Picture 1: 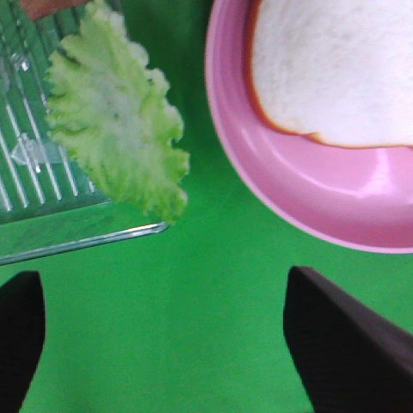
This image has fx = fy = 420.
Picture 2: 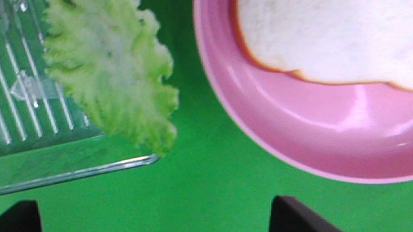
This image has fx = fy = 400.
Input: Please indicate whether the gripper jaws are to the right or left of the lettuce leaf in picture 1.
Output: right
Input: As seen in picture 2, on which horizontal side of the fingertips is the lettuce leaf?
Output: left
